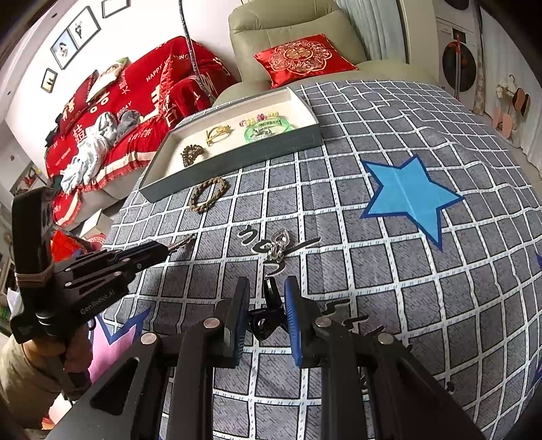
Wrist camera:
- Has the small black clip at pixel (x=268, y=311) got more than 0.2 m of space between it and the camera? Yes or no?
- No.
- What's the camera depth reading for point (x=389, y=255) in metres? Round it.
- Roughly 0.16 m from the viewpoint.
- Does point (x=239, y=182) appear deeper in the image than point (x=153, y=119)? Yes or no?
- No.
